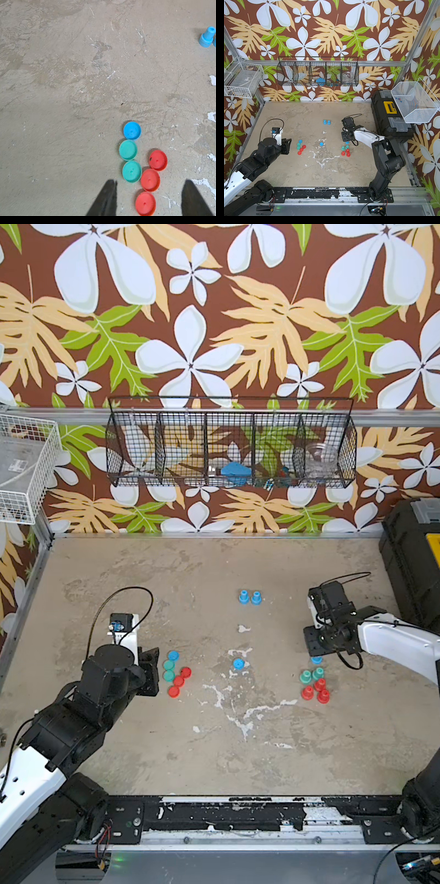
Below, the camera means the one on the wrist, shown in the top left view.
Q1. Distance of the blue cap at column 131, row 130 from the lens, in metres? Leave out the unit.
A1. 0.30

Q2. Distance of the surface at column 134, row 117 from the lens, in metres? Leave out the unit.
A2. 0.32

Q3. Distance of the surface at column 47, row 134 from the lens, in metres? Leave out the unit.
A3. 0.31

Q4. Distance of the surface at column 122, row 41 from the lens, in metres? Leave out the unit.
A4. 0.38

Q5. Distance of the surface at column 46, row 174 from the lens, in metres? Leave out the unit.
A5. 0.29

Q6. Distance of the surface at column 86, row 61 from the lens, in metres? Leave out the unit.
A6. 0.36

